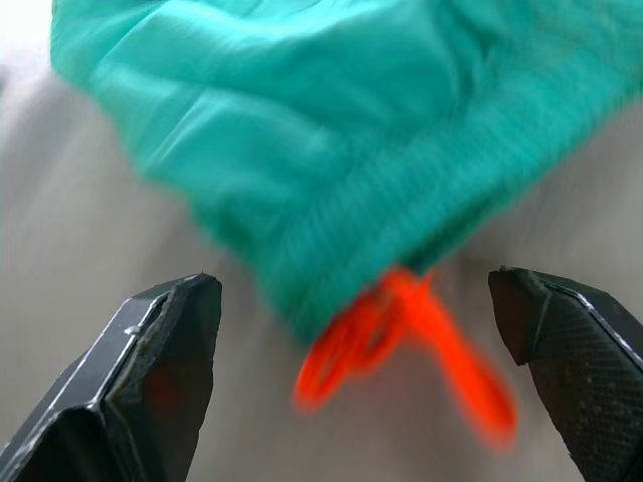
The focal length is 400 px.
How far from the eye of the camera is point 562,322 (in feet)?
0.24

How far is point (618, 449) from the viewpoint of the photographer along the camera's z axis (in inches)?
2.40

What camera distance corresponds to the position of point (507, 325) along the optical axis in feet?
0.30

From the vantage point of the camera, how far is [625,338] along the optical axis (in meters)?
0.06

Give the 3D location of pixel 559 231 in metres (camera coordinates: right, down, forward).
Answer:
(0.064, -0.003, 0.108)

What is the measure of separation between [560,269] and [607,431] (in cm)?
5.2

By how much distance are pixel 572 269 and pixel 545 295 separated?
0.04 meters

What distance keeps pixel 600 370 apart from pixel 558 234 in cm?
5.2

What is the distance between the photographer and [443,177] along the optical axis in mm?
90

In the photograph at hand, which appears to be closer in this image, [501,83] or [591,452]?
[591,452]

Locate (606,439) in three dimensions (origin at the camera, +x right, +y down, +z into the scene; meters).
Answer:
(0.045, 0.032, 0.064)

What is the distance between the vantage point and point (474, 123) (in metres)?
0.09

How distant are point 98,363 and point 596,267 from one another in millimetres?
117

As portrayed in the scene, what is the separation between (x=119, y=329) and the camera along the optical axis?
67 millimetres

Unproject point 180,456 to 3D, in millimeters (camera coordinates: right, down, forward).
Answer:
(-26, 38, 69)

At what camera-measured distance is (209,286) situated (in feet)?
0.29

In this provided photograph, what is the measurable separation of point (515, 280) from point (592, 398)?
2.8cm

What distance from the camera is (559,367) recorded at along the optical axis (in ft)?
0.25
